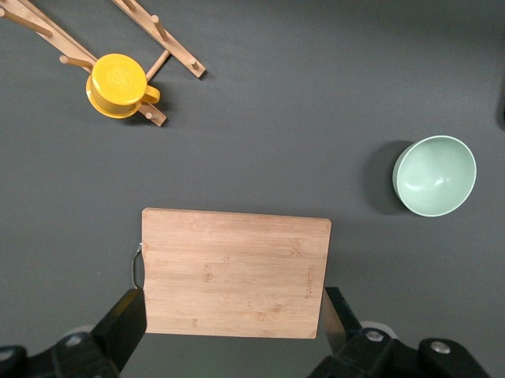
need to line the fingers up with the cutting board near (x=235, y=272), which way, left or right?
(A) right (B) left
B
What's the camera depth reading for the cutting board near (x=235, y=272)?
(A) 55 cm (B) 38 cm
A
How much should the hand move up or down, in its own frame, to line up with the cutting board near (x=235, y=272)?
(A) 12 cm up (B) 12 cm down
B
